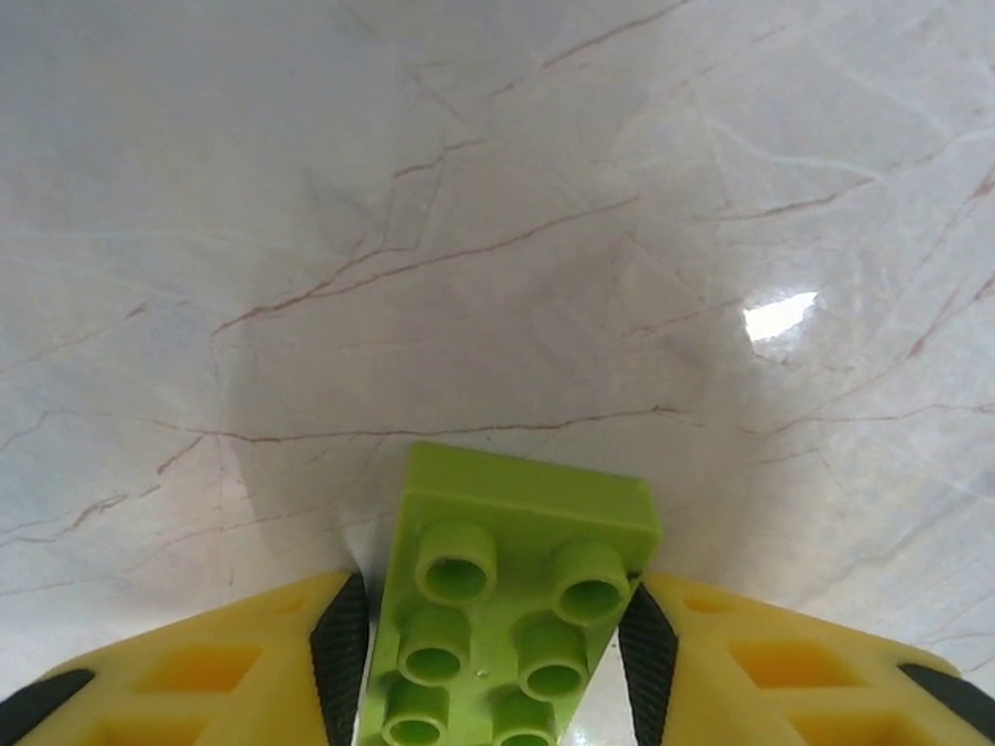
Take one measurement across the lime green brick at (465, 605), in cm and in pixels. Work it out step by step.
Real size ≈ 3.0 cm
Edge pixels: (386, 591), (611, 633)
Apparent size = √((611 - 386)² + (633 - 591)²) = 229 px
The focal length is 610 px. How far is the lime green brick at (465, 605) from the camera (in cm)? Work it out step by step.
Depth = focal length · real size / apparent size = 610 · 3.0 / 229 = 8.0 cm
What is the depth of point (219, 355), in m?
0.07
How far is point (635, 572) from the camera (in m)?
0.08
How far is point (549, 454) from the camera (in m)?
0.08
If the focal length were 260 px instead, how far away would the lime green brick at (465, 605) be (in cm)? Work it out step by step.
Depth = focal length · real size / apparent size = 260 · 3.0 / 229 = 3.4 cm
